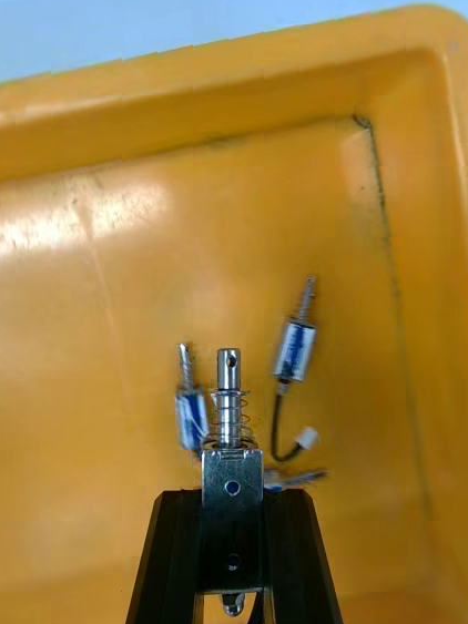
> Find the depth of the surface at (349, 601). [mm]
258
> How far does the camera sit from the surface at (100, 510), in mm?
247
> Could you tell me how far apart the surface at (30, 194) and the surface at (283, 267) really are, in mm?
136
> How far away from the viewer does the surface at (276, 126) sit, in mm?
219
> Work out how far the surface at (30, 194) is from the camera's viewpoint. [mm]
221
